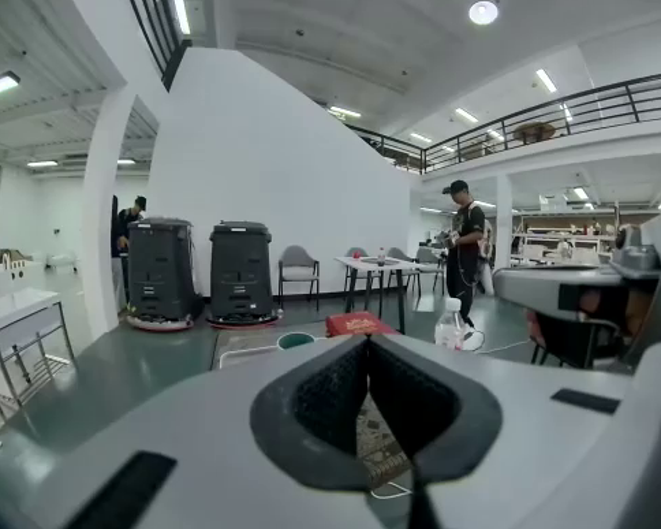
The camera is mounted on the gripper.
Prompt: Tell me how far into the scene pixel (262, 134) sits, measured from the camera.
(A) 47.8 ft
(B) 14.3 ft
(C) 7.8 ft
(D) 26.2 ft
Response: (C)

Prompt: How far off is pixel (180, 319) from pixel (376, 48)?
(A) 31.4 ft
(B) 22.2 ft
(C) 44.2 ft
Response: (B)

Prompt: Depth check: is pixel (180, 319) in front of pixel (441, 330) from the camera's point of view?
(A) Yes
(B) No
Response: (B)

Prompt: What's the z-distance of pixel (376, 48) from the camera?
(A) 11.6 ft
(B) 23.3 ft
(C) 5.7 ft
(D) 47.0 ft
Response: (A)

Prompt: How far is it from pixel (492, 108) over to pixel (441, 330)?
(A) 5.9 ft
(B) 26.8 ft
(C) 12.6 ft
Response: (B)

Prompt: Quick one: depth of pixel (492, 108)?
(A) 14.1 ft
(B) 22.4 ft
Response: (A)

